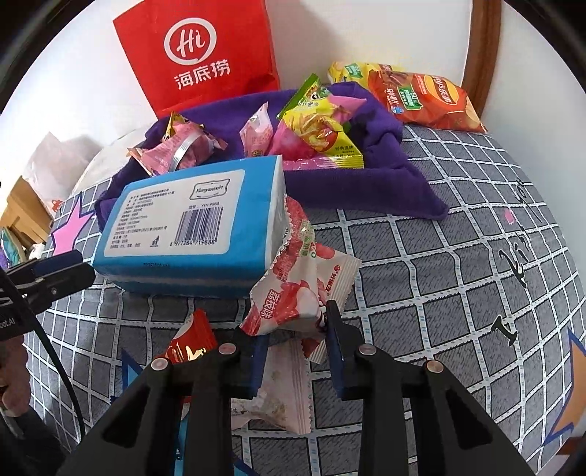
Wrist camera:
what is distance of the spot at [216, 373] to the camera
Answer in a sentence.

I'd say 6 cm.

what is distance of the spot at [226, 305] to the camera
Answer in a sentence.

I'd say 16 cm.

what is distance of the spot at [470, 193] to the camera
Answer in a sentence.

I'd say 19 cm.

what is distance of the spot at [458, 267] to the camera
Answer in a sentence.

I'd say 15 cm.

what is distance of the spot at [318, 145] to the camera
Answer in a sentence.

I'd say 19 cm.

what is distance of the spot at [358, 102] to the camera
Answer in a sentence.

I'd say 19 cm.

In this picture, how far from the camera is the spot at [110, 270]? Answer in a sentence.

The camera is 13 cm from the spot at [110, 270].

